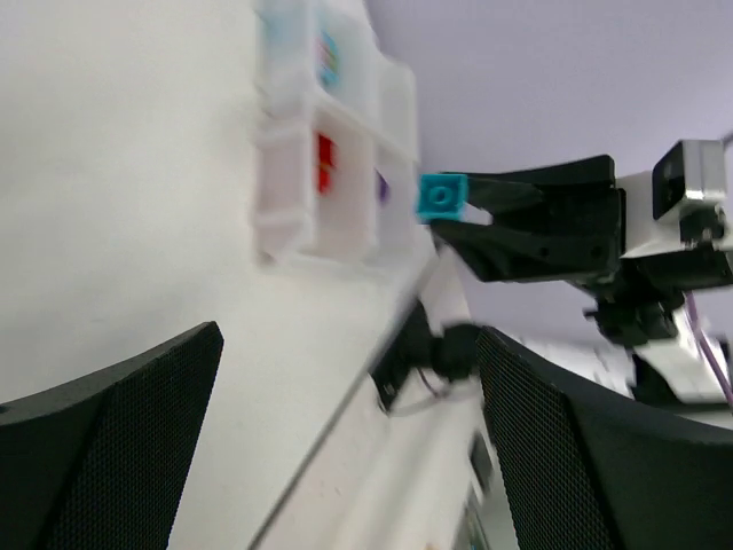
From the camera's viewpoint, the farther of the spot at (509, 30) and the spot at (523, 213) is the spot at (509, 30).
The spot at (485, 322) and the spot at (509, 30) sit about 23.1 in from each other.
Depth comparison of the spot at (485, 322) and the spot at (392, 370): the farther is the spot at (485, 322).
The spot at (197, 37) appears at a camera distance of 16.7 in.
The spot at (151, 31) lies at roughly 15.1 in from the camera.
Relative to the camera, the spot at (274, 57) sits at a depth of 19.1 in.
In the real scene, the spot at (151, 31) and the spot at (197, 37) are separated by 2.0 in, point to point.
